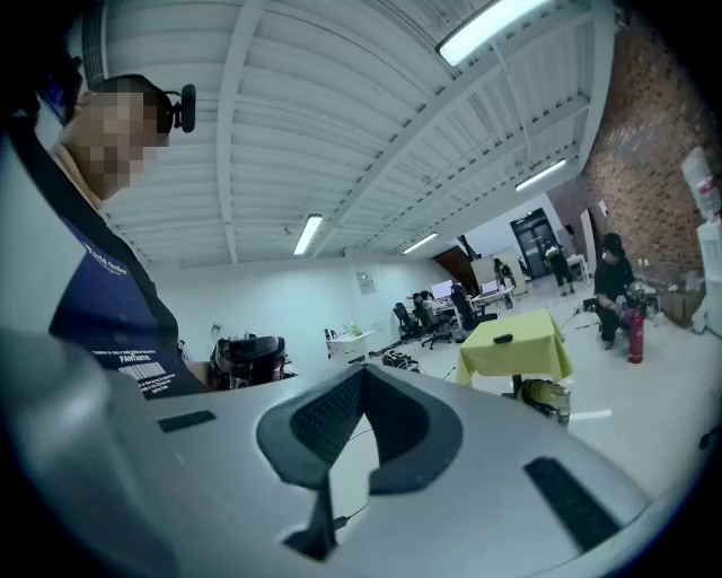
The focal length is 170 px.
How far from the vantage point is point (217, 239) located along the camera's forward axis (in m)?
2.384

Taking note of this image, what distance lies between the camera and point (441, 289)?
4158 mm

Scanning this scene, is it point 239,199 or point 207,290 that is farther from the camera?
point 207,290

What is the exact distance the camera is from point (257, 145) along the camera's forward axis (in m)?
1.257

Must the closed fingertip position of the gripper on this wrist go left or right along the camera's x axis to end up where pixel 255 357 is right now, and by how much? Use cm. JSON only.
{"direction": "left", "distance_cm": 16.1}

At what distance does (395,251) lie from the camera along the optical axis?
5.525 meters

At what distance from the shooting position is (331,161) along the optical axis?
1.784 m

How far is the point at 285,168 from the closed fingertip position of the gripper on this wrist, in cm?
229.5

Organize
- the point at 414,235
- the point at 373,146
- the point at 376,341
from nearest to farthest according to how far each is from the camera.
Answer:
1. the point at 373,146
2. the point at 376,341
3. the point at 414,235

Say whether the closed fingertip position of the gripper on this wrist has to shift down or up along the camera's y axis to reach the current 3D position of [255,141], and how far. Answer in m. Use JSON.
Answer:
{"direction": "up", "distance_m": 1.467}

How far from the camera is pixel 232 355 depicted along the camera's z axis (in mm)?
227

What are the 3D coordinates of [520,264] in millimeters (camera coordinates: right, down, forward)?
(5640, -738, 4748)

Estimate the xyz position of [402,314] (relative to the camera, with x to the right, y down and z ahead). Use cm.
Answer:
(107.9, 77.7, 446.7)

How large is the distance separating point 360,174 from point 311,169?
66.9cm

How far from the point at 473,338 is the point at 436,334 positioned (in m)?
2.779

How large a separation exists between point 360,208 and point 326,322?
246.5 centimetres

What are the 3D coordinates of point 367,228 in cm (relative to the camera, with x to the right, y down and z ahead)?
(12.0, -129.9, 377.4)

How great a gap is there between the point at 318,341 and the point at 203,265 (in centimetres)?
293.9

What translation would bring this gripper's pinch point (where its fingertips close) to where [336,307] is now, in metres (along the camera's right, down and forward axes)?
(-0.580, 0.463, 3.808)

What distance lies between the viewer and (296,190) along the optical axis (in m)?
2.070

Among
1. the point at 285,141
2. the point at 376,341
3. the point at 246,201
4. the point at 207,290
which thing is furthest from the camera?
the point at 376,341

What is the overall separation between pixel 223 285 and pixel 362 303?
3133mm

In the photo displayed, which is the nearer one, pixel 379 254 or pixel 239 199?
pixel 239 199

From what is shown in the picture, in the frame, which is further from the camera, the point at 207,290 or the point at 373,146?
the point at 207,290

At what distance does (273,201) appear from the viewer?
2120 mm

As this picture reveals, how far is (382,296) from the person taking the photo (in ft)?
15.356

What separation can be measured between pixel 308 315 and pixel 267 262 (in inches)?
57.56
